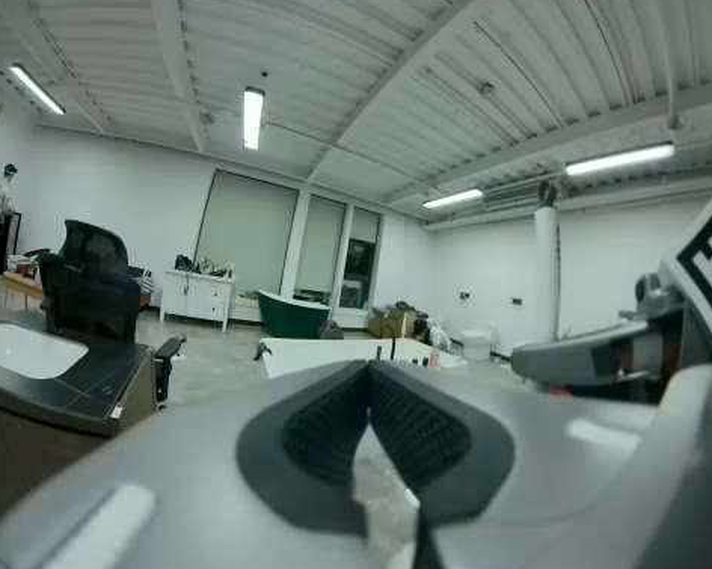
less depth (point column 481, row 317 vs point column 403, row 219): Point column 481, row 317
3D distance between point column 402, row 129 and point column 195, row 258: 3.61 meters
point column 284, row 190 z distance from camera: 3.75 meters
point column 408, row 215/point column 314, row 346 farther from lens: Point column 408, row 215
viewer distance to point column 402, row 129: 2.14 meters
